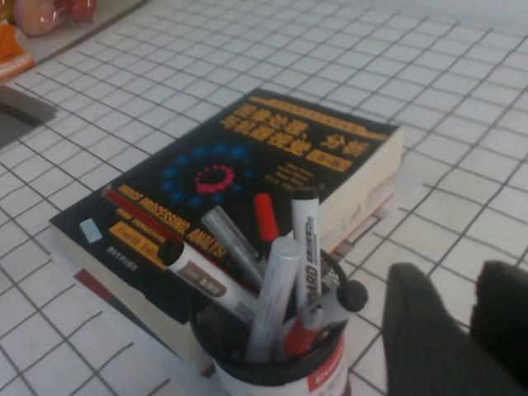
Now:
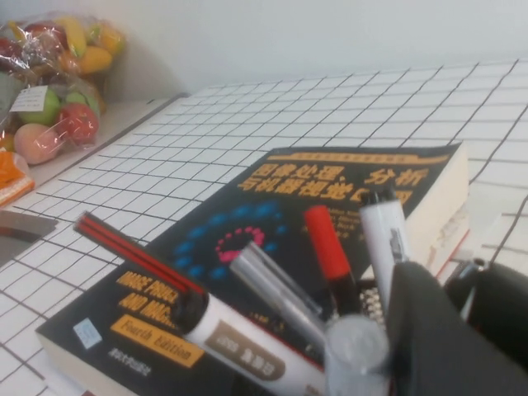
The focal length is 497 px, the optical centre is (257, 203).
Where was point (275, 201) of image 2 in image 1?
[248, 146]
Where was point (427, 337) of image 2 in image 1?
on the gripper
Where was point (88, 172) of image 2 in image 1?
[86, 60]
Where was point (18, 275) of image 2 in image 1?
[23, 157]
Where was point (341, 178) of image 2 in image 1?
[304, 135]
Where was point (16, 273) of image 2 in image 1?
[21, 154]
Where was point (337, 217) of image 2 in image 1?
[291, 171]
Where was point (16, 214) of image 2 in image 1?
[18, 93]
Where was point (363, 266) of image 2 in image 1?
hidden
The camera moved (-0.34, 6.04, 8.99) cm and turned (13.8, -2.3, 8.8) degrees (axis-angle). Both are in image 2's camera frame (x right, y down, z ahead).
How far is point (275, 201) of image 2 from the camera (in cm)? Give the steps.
Same point in image 1: (248, 146)
Lens distortion: small
Without the rotation = (248, 146) rotated by (-13.8, 2.3, -8.8) degrees = (269, 266)
Shift in y = 266 - 201 = 65 px
Pixels from centre = 266 - 203 = 63 px
Depth = (focal length · move down - pixels from centre · move ahead) / shift = (497 · 6.04 - 63 · 8.99) / 65 = (3001.88 - 566.37) / 65 = 2435.51 / 65 = 37.5 cm
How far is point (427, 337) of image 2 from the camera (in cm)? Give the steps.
Same point in image 1: it moves with the camera, so can't triangulate
Depth by eye ≈ 8.2 cm
